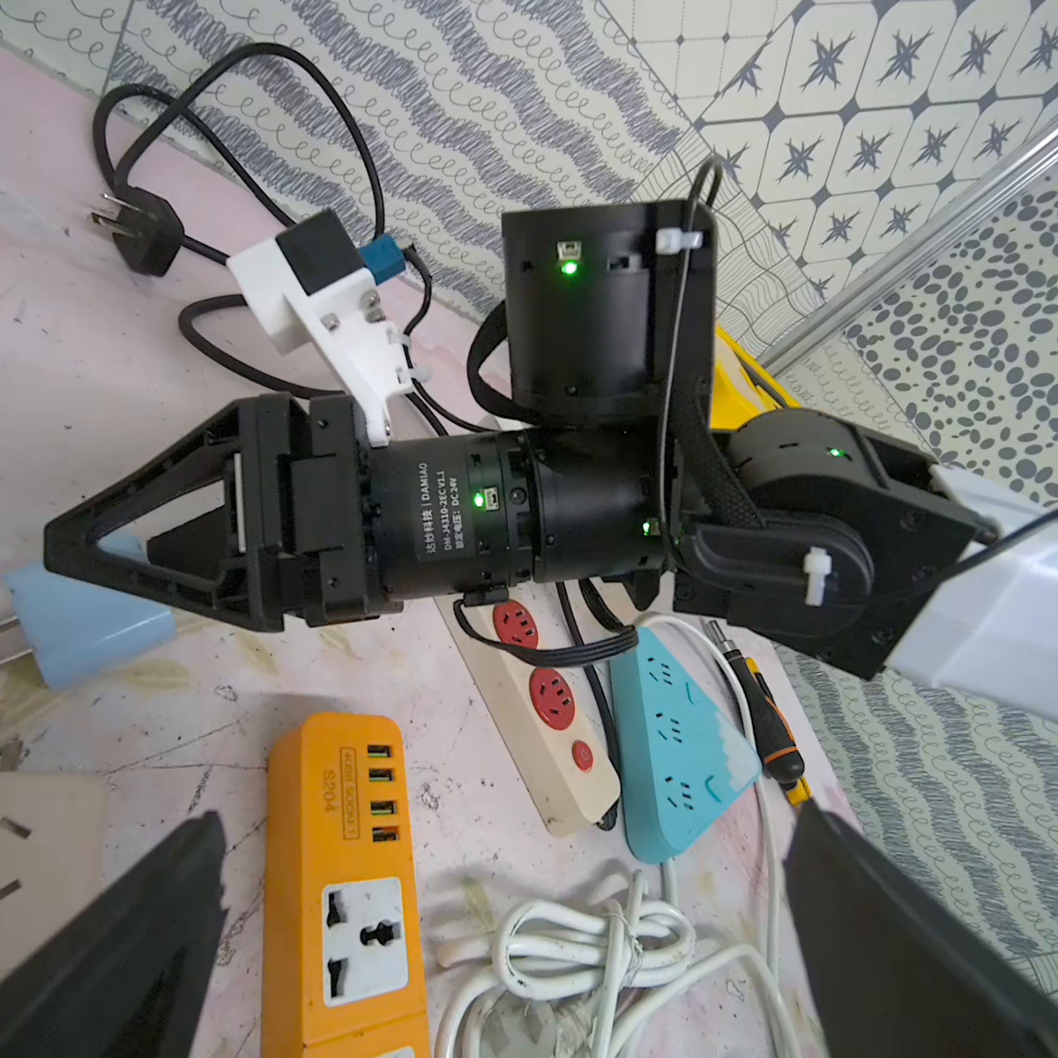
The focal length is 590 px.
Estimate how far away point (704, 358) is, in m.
0.181
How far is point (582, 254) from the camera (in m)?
0.170
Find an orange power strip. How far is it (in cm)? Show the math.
Position in the image: (346, 870)
Opposite edges: (265, 885), (416, 885)
Apparent size = 416 - 265 = 151 px
True size ~ 5.7 cm
Distance from the camera = focal length * true size / apparent size = 590 * 5.7 / 151 = 22.3 cm
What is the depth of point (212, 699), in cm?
25.4
